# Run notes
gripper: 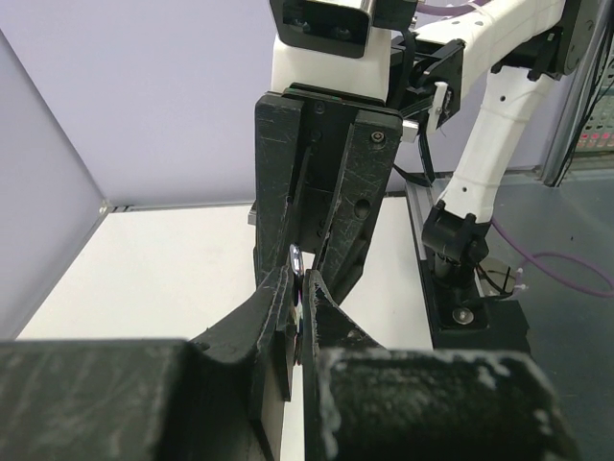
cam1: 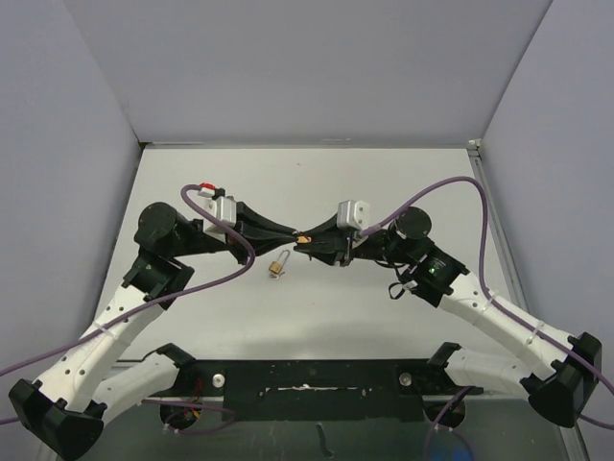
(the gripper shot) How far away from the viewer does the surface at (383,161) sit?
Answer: About 18 cm from the camera.
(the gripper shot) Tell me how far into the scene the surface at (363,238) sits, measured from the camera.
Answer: Approximately 19 cm.
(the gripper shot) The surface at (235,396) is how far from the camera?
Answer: It's roughly 5 cm from the lens.
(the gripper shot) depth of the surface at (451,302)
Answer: Looks like 59 cm.
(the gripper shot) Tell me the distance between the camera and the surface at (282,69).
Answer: It's roughly 18 cm from the lens.
